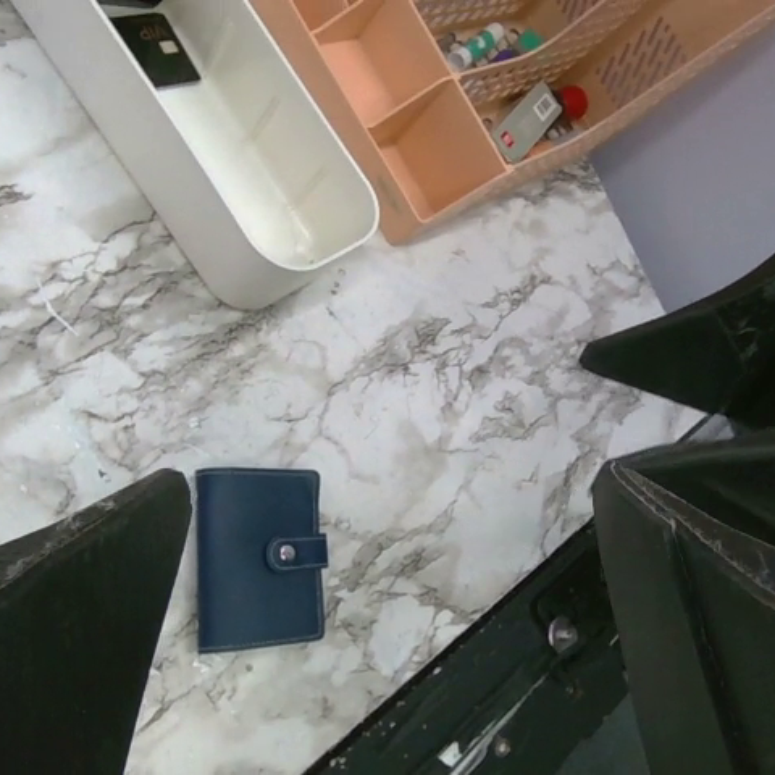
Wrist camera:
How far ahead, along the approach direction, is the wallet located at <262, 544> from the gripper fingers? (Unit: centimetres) 11.8
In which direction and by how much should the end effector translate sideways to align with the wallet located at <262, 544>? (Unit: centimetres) left 9.0
